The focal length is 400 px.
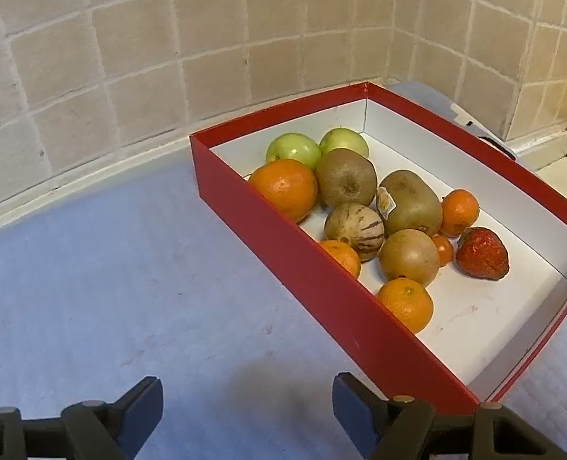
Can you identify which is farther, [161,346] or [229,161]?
[229,161]

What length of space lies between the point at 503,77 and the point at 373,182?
0.229 metres

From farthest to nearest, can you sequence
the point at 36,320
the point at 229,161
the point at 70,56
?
the point at 229,161
the point at 70,56
the point at 36,320

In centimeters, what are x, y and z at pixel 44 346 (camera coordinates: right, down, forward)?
(-17.5, 8.1, 24.8)

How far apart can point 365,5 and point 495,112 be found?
200mm

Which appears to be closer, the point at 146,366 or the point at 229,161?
the point at 146,366

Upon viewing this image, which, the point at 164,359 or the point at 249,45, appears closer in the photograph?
the point at 164,359

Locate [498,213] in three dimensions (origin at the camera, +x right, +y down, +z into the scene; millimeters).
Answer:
(208, -22, 350)

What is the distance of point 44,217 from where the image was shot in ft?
1.090

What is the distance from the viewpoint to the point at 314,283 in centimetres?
25.1

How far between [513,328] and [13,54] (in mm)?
455

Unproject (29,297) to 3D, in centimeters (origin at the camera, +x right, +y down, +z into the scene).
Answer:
(-20.6, 5.0, 27.8)

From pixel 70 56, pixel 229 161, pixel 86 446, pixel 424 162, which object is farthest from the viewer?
pixel 424 162

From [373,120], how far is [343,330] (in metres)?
0.285

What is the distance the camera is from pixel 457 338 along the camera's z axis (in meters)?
0.260

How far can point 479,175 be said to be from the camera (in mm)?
354

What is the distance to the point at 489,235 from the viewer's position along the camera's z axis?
286 millimetres

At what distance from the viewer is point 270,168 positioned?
31.5 centimetres

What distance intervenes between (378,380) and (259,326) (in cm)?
8.9

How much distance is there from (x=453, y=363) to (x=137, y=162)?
0.336 m

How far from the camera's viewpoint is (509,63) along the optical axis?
36.2cm

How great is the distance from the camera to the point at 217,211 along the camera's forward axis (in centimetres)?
34.8

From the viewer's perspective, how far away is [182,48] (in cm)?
35.1
